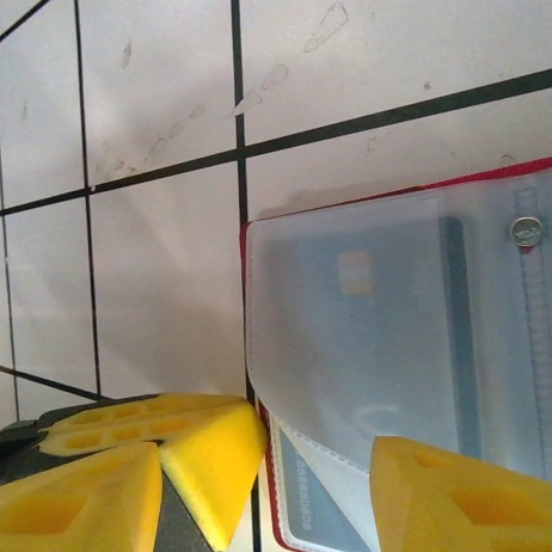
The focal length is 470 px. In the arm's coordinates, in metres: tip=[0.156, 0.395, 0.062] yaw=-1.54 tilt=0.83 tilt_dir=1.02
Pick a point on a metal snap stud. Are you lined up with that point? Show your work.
Metal snap stud: pixel (525, 231)
Spot straight below the gripper: (359, 420)
Offset right in the picture: about 0.036 m
Offset up in the picture: about 0.046 m
Picture right, in the arm's axes = (cos(yaw), sin(yaw)) = (cos(-1.54), sin(-1.54)) = (0.031, -1.000)
Picture up, in the arm's axes = (-sin(yaw), cos(yaw)) = (1.000, 0.031)
Move = offset right * picture right + offset up * picture up = 0.036 * (0.031, -1.000) + 0.046 * (1.000, 0.031) = (0.047, -0.035) m
Target = tip + move = (0.156, 0.395) + (0.047, -0.035) = (0.203, 0.360) m
Distance to move = sqrt(0.047^2 + (-0.035)^2) = 0.059 m
Lined up (within 0.02 m)? 0.059 >= 0.02, so no
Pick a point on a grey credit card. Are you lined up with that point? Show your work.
Grey credit card: pixel (361, 311)
Spot straight below the gripper: (359, 420)
Offset right in the picture: about 0.002 m
Offset up in the picture: about 0.028 m
Picture right, in the arm's axes = (cos(yaw), sin(yaw)) = (cos(-1.54), sin(-1.54)) = (0.031, -1.000)
Picture up, in the arm's axes = (-sin(yaw), cos(yaw)) = (1.000, 0.031)
Move = offset right * picture right + offset up * picture up = 0.002 * (0.031, -1.000) + 0.028 * (1.000, 0.031) = (0.028, -0.001) m
Target = tip + move = (0.156, 0.395) + (0.028, -0.001) = (0.184, 0.394) m
Distance to move = sqrt(0.028^2 + (-0.001)^2) = 0.028 m
Lined up (within 0.02 m)? 0.028 >= 0.02, so no
